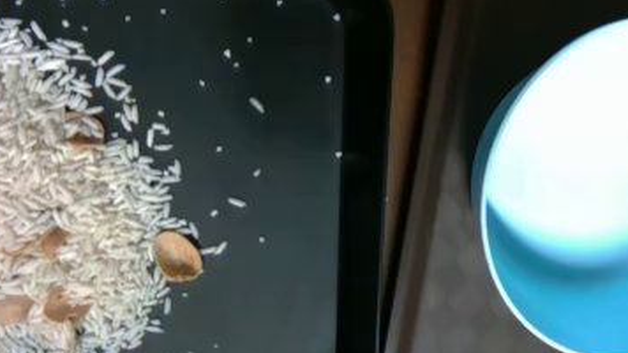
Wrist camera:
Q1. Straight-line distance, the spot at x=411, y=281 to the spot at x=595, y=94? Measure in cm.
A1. 10.4 centimeters

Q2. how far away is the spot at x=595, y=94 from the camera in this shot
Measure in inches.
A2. 8.4 inches

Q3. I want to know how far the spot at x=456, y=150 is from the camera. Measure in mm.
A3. 219 millimeters

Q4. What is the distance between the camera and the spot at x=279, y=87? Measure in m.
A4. 0.212 meters

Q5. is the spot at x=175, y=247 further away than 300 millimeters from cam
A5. no

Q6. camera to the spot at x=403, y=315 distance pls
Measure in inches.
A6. 9.0 inches

